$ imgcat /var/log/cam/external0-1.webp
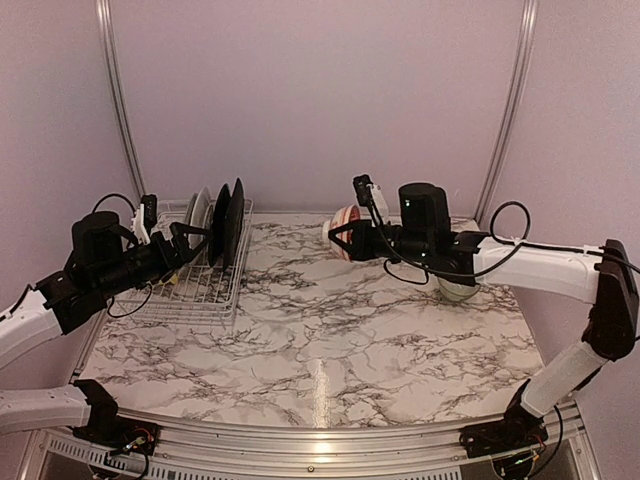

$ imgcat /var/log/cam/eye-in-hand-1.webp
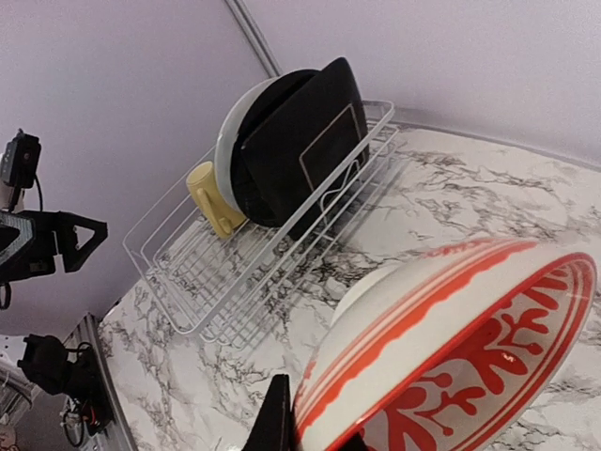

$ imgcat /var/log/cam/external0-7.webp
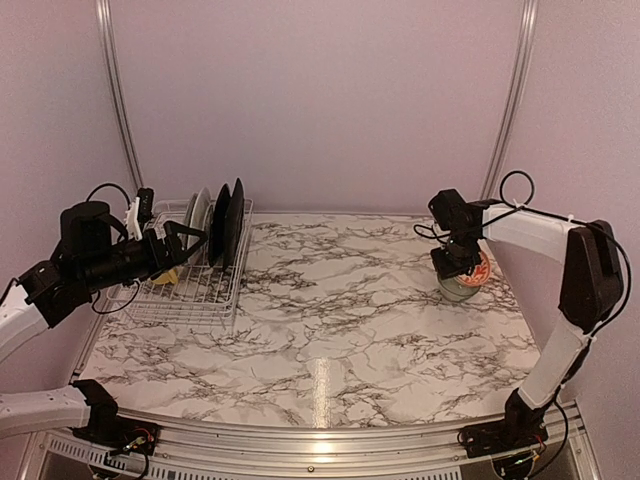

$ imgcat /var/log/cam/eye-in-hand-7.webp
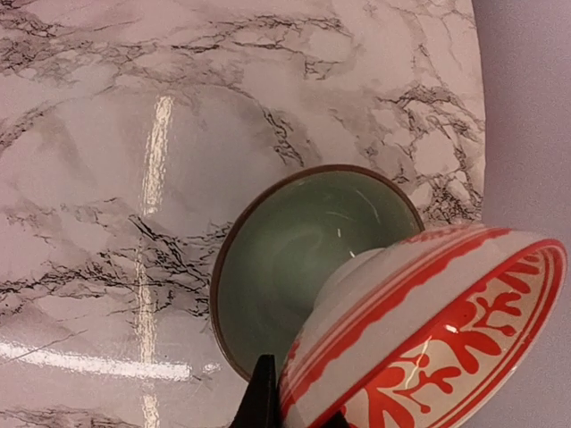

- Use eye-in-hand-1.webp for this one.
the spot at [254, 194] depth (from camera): 0.371 meters
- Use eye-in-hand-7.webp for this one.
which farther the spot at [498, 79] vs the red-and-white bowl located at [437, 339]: the spot at [498, 79]
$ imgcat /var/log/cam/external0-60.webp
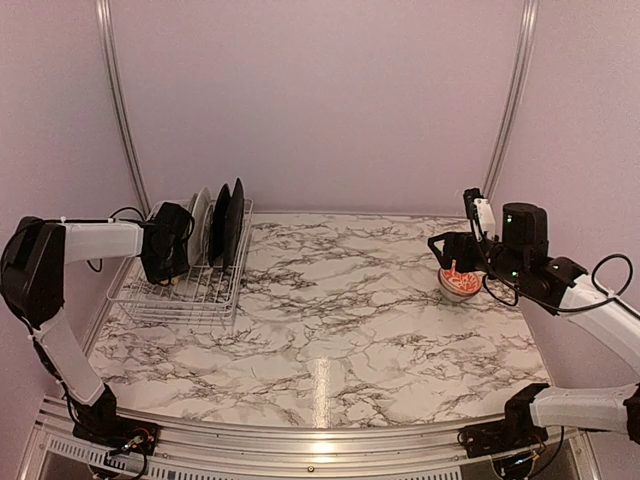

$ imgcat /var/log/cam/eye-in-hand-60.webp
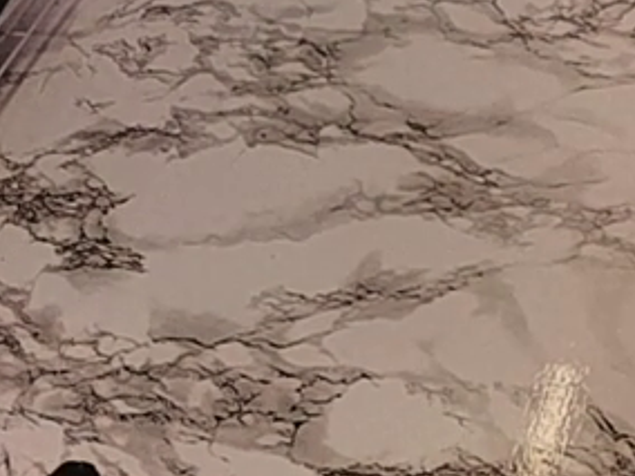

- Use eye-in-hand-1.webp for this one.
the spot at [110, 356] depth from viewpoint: 0.512 meters
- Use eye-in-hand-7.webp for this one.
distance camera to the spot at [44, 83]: 0.138 meters
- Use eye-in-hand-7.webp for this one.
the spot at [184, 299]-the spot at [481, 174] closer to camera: the spot at [184, 299]
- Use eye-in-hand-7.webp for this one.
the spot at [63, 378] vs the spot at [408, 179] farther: the spot at [408, 179]
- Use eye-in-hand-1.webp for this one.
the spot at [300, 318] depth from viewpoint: 0.400 meters
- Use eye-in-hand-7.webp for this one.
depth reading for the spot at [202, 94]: 0.173 meters
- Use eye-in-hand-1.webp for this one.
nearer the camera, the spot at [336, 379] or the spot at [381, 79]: the spot at [336, 379]
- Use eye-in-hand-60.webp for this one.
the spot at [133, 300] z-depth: 0.431 meters
